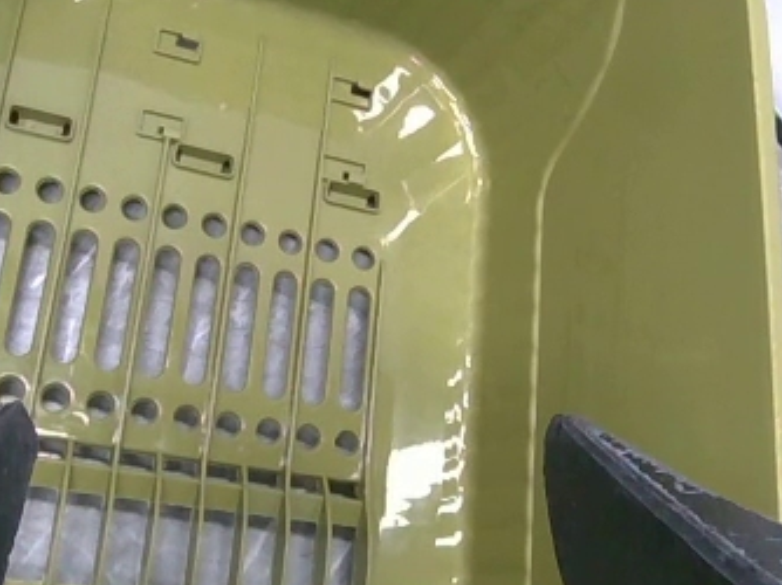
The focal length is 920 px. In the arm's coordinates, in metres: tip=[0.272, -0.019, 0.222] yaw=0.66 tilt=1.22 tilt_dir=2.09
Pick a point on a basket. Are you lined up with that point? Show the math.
Basket: pixel (289, 122)
Spot straight below the gripper: (110, 525)
Offset right in the picture ≈ 0.060 m
Offset up in the picture ≈ 0.166 m
Picture right, in the arm's axes = (cos(yaw), sin(yaw)) = (cos(0.66), sin(0.66)) = (0.790, 0.613)
Picture up, in the arm's axes = (-sin(yaw), cos(yaw)) = (-0.613, 0.790)
Move = offset right · picture right + offset up · picture up = 0.060 · (0.790, 0.613) + 0.166 · (-0.613, 0.790) = (-0.054, 0.168) m
New position = tip + move = (0.272, -0.019) + (-0.054, 0.168) = (0.218, 0.149) m
Distance to move = √((-0.054)² + 0.168²) = 0.176 m
Lined up (within 0.02 m)? 0.176 ≥ 0.02, so no
